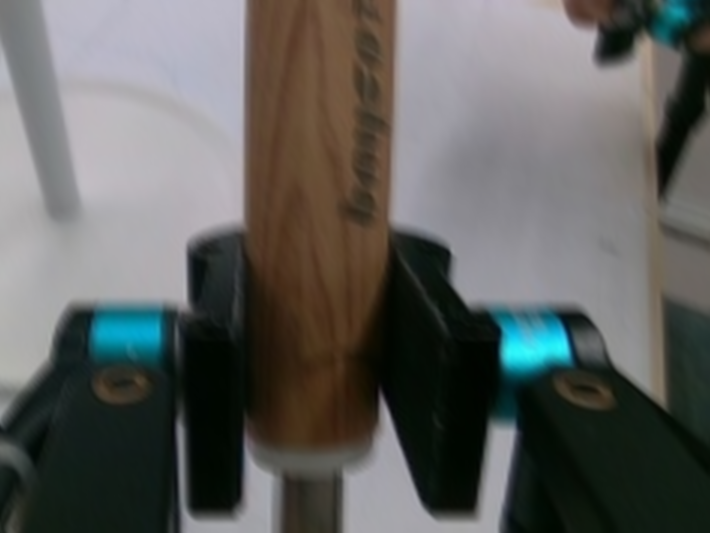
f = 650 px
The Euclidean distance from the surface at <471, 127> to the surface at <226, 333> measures 0.40 m.
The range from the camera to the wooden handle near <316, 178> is 0.08 m.
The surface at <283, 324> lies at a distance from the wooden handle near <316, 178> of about 0.02 m.
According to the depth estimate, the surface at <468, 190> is 0.41 m from the camera.
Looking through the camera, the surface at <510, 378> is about 0.08 m away.
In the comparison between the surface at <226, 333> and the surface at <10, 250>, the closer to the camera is the surface at <226, 333>.
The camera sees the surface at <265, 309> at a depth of 0.08 m.
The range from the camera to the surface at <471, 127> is 0.44 m.
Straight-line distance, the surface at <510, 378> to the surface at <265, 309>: 0.03 m.
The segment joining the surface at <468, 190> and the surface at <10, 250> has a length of 0.26 m.
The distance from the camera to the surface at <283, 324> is 0.08 m.
